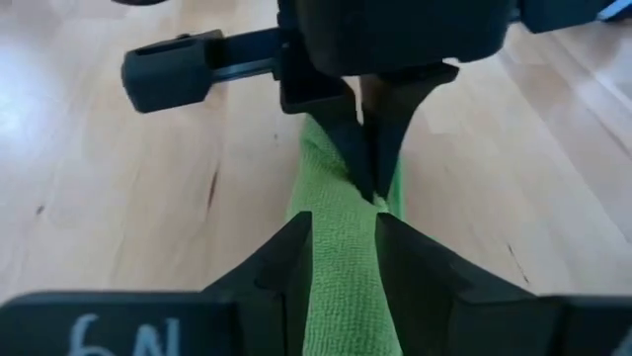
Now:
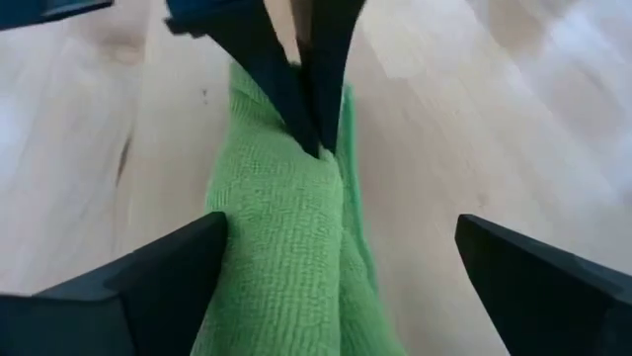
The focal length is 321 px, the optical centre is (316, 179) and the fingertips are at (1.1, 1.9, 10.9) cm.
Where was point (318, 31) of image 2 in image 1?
[386, 107]
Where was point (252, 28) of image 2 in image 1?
[339, 108]
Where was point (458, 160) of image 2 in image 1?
[489, 209]
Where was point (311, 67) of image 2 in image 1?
[379, 135]
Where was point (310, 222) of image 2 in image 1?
[375, 258]
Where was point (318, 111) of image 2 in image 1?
[378, 167]
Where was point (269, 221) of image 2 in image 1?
[344, 254]
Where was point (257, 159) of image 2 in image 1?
[330, 203]
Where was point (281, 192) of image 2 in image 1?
[352, 233]
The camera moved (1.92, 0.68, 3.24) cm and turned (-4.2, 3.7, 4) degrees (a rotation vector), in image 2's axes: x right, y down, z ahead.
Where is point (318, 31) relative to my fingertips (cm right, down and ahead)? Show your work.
In image 1: (386, 107)
Lens distortion: small
Corrected for the turn = (386, 107) rotated by (4.2, -3.7, -4) degrees = (360, 79)
Parallax in y = 79 − 31 = 48 px
Pixels from centre = 79 − 179 = -100 px
Depth = (focal length × move down − pixels from centre × move ahead) / parallax = (321 × 0.68 − (-100) × 3.24) / 48 = (218.28 − (-324)) / 48 = 542.28 / 48 = 11.3 cm
Right of the camera = (x − centre x) × depth / focal length = (318 − 316) × 11.3 / 321 = 0.1 cm
Down from the camera = (y − centre y) × depth / focal length = (31 − 179) × 11.3 / 321 = -5.2 cm
Offset = (right, down, depth) − fingertips = (0.1, -5.2, 11.3) − (1.1, 1.9, 10.9) = (-1.0, -7.1, 0.4) cm
Would the fingertips close on that exact spot? no
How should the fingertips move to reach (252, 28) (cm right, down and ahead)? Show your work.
In image 1: (339, 108)
Lens distortion: small
Corrected for the turn = (339, 108) rotated by (4.2, -3.7, -4) degrees = (313, 82)
Parallax in x = 313 − 252 = 61 px
Pixels from centre = 313 − 316 = -3 px
Depth = (focal length × move right − pixels from centre × move ahead) / parallax = (321 × 1.92 − (-3) × 3.24) / 61 = (616.32 − (-9.72)) / 61 = 626.04 / 61 = 10.3 cm
Right of the camera = (x − centre x) × depth / focal length = (252 − 316) × 10.3 / 321 = -2.1 cm
Down from the camera = (y − centre y) × depth / focal length = (28 − 179) × 10.3 / 321 = -4.8 cm
Offset = (right, down, depth) − fingertips = (-2.1, -4.8, 10.3) − (1.1, 1.9, 10.9) = (-3.2, -6.7, -0.6) cm
Would the fingertips close on that exact spot? no
